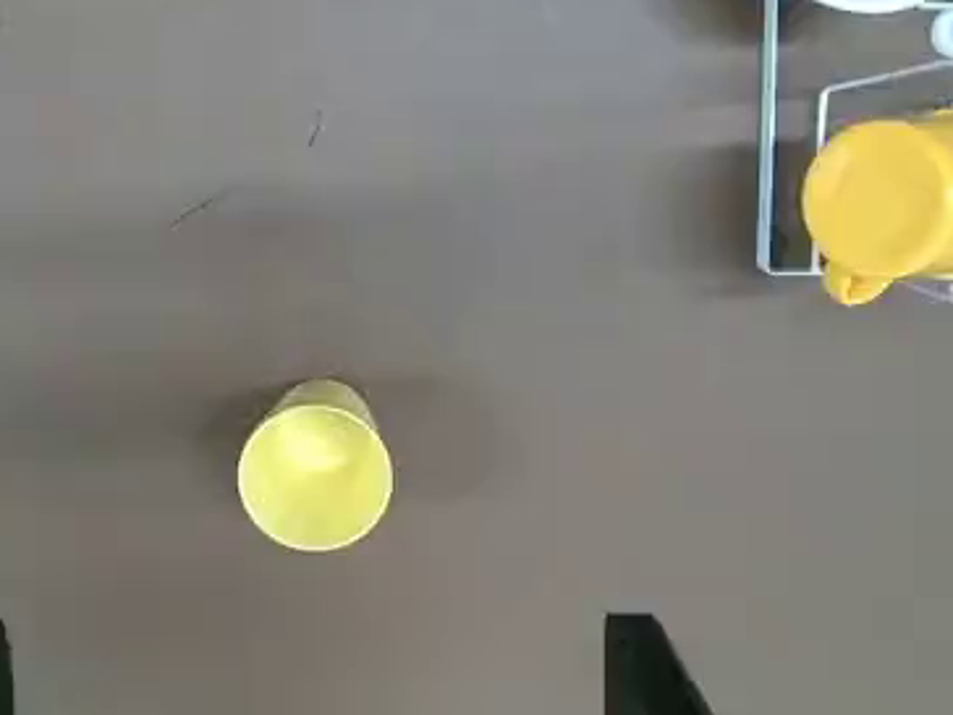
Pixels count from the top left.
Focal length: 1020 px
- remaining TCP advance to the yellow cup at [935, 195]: 24.6 cm
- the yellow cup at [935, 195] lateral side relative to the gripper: right
